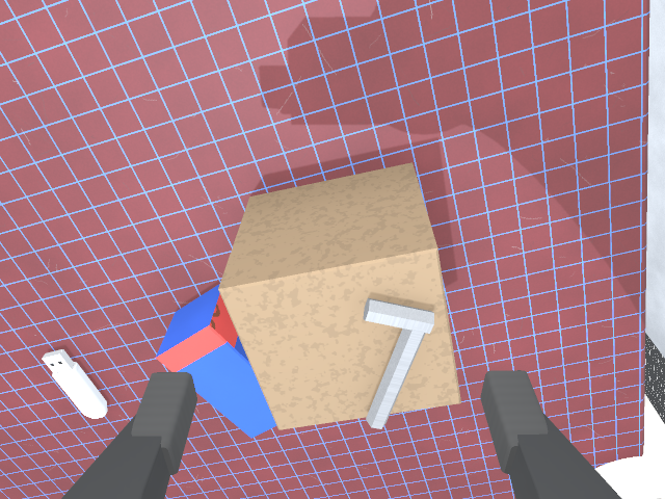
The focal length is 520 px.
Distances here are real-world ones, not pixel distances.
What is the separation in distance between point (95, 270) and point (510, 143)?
0.21 meters

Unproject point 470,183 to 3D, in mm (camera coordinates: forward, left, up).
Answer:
(241, -63, 30)

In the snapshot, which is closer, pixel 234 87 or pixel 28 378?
pixel 234 87

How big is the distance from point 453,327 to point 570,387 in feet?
0.28

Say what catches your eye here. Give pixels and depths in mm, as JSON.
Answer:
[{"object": "box", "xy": [324, 290], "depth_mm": 181}, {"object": "USB stick", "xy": [76, 384], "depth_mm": 300}, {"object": "hex key", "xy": [400, 355], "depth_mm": 187}]

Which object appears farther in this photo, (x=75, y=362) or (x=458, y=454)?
(x=458, y=454)

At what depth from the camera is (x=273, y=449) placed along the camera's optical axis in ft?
1.12

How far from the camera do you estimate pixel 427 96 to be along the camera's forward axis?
22.0 cm

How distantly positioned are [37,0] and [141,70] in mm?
44

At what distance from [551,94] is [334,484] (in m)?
0.28

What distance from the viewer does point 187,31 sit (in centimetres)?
20.8

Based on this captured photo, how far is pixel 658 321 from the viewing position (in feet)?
1.43

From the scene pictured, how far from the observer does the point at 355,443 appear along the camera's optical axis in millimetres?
337

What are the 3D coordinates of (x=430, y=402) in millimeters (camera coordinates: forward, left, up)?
(210, -39, -61)

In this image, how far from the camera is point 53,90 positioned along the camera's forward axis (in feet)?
0.73

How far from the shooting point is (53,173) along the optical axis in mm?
241

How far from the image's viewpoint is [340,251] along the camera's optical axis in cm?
18.5

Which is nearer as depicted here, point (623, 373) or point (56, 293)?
point (56, 293)
